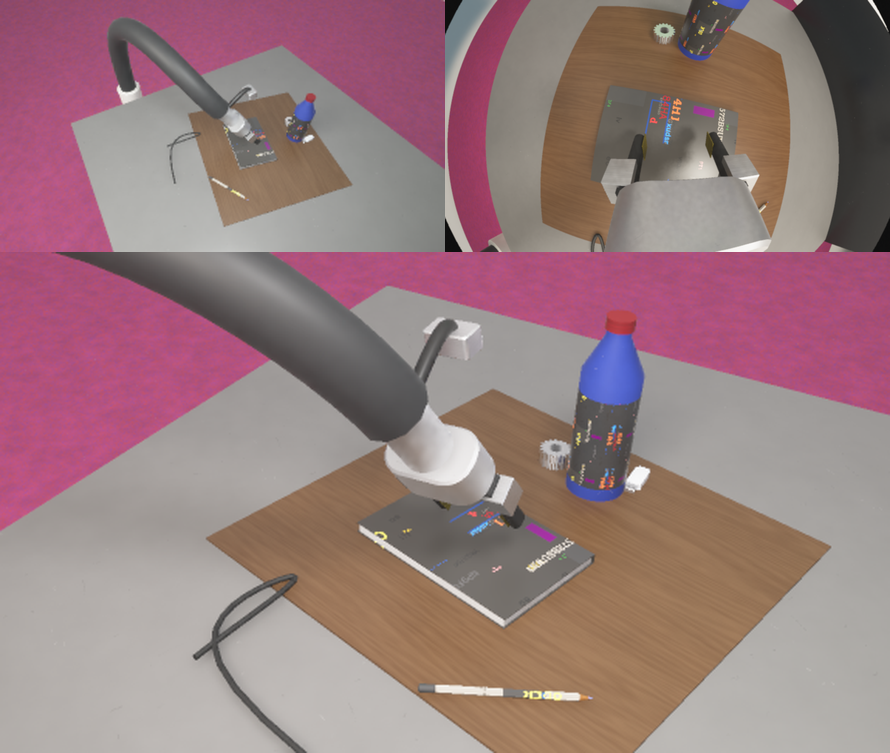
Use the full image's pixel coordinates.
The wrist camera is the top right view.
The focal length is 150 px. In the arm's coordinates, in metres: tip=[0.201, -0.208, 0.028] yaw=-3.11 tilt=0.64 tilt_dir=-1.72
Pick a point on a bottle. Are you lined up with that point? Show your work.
Bottle: pixel (707, 25)
Where the gripper would land if lowered vertically: (672, 140)
Gap right in the image ~ 0.038 m
Gap up in the image ~ 0.137 m
Image right, in the arm's axes = (cos(yaw), sin(yaw)) = (cos(-3.11), sin(-3.11)) = (-1.000, -0.032)
Image up, in the arm's axes = (-sin(yaw), cos(yaw)) = (0.032, -1.000)
Move = gap right * image right + gap up * image up = 0.038 * (-1.000, -0.032) + 0.137 * (0.032, -1.000) = (-0.034, -0.138) m
Target = tip + move = (0.201, -0.208) + (-0.034, -0.138) = (0.167, -0.346) m
Distance to move = sqrt((-0.034)**2 + (-0.138)**2) = 0.142 m
Lined up (within 0.02 m)? 0.142 >= 0.02, so no
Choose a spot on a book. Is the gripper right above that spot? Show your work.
Book: pixel (665, 134)
Where the gripper would land if lowered vertically: (672, 140)
Gap right in the image ~ -0.009 m
Gap up in the image ~ 0.008 m
Image right, in the arm's axes = (cos(yaw), sin(yaw)) = (cos(-3.11), sin(-3.11)) = (-1.000, -0.032)
Image up, in the arm's axes = (-sin(yaw), cos(yaw)) = (0.032, -1.000)
Move = gap right * image right + gap up * image up = -0.009 * (-1.000, -0.032) + 0.008 * (0.032, -1.000) = (0.009, -0.008) m
Target = tip + move = (0.201, -0.208) + (0.009, -0.008) = (0.210, -0.216) m
Distance to move = sqrt(0.009**2 + (-0.008)**2) = 0.012 m
Lined up (within 0.02 m)? 0.012 < 0.02, so yes
